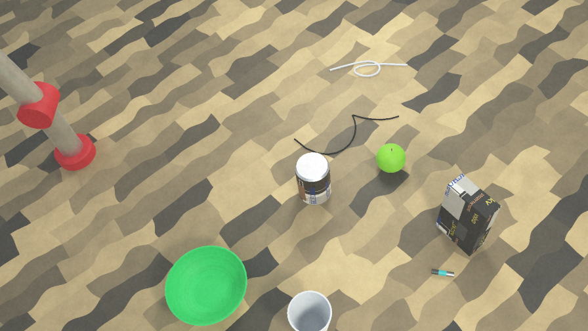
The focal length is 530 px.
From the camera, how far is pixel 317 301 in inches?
40.15

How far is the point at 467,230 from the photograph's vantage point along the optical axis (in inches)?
40.99

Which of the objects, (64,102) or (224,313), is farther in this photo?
(64,102)

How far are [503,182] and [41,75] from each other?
49.29 inches

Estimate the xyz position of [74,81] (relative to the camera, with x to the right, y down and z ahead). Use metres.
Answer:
(-0.607, -0.233, 1.480)

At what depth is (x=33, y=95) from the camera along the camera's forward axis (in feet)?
3.684

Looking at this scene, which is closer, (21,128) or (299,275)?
(299,275)

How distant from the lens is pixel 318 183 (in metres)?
1.120

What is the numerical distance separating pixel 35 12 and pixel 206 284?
109.4 centimetres

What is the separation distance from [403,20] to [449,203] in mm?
657

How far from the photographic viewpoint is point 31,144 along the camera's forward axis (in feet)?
4.500

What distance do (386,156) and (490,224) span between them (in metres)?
0.270

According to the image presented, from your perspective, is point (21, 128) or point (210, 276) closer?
point (210, 276)

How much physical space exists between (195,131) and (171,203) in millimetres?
208

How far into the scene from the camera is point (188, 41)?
1.522 meters

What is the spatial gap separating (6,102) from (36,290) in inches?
23.13

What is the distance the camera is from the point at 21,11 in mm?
1664

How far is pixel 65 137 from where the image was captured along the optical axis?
1241 mm

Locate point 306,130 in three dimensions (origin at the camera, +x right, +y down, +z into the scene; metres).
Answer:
(0.030, -0.086, 1.315)

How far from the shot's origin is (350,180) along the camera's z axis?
4.020ft

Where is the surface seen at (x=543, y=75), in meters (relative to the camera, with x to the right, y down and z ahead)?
(0.625, -0.226, 1.339)
